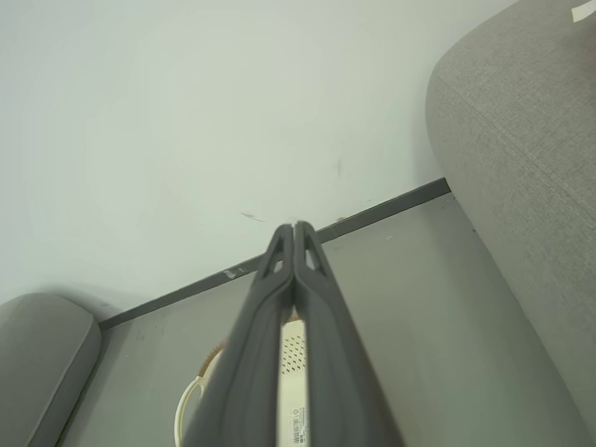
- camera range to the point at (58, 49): 0.491 metres
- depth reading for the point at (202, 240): 0.824 metres
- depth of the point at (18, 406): 0.774 metres
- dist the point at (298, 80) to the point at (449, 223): 0.409 metres
